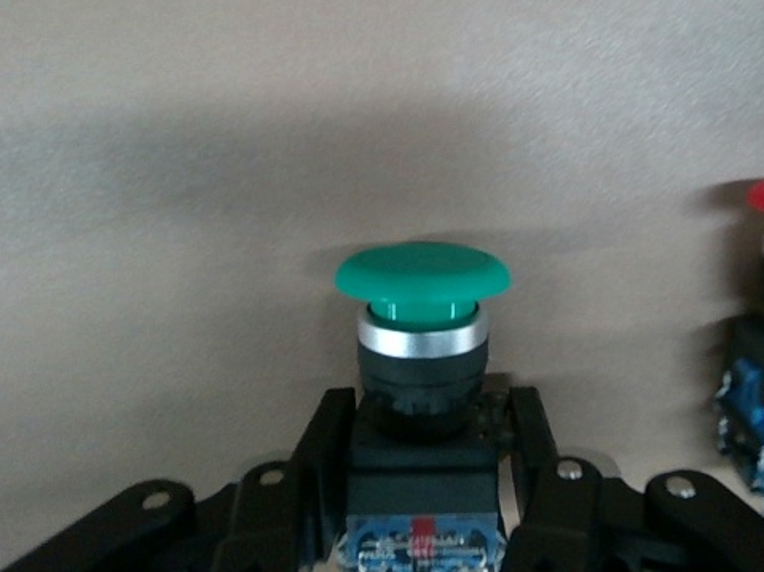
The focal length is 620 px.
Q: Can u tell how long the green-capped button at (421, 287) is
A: approximately 3.6 centimetres
